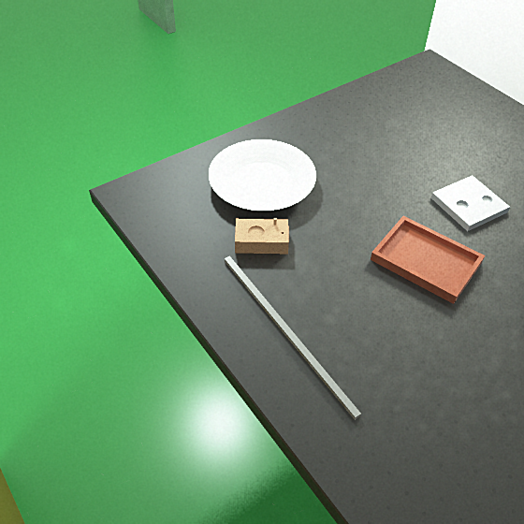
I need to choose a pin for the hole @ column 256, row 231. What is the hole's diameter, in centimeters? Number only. 2.4
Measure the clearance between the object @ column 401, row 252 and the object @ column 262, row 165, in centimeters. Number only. 13.8
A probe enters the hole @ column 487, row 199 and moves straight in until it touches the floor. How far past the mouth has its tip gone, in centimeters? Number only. 0.6
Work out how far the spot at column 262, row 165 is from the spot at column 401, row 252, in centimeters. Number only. 28.3
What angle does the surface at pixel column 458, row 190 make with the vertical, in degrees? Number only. 90
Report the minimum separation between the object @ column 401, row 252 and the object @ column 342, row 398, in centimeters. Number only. 17.2
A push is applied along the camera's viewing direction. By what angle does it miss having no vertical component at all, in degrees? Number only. 49
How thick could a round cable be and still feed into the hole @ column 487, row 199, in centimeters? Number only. 1.7
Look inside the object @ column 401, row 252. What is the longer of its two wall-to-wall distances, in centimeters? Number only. 12.0
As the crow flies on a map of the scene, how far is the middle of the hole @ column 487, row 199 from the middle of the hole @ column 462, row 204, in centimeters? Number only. 4.4
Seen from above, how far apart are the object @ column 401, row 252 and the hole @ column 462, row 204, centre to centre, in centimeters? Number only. 13.2
